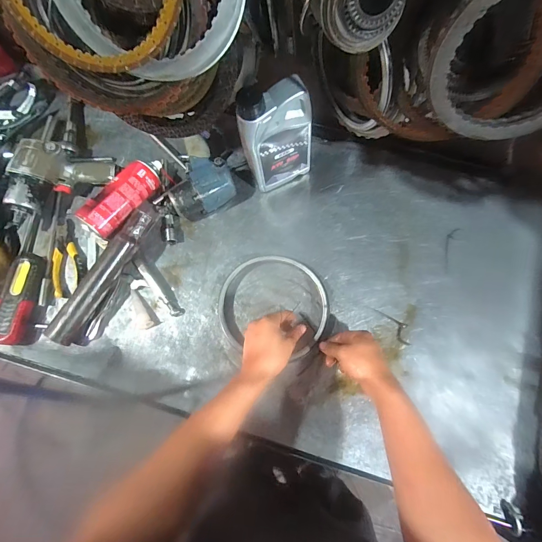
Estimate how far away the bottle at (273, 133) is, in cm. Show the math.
Edge pixels: (274, 83), (273, 189)
Physical size ≈ 18.6 cm
Size in pixels = √((274 - 273)² + (189 - 83)²) = 106 px
Focal length ≈ 330 px
Distance = focal length · physical size / size in pixels = 330 · 18.6 / 106 = 57.9 cm
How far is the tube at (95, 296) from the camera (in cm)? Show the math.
Edge pixels: (128, 239), (54, 343)
Physical size ≈ 23.0 cm
Size in pixels = √((128 - 54)² + (343 - 239)²) = 128 px
Distance = focal length · physical size / size in pixels = 330 · 23.0 / 128 = 59.3 cm
